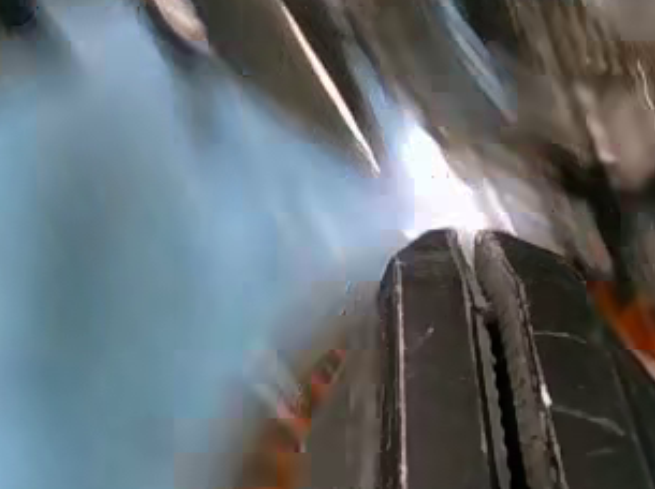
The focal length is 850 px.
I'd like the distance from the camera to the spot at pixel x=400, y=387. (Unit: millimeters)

71

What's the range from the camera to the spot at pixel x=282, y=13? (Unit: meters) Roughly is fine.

0.13

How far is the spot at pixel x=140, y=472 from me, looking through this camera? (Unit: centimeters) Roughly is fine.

18

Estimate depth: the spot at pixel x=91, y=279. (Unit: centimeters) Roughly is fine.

22

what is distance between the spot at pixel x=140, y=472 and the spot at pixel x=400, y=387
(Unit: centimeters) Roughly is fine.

12

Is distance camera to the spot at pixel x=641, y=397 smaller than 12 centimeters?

Yes

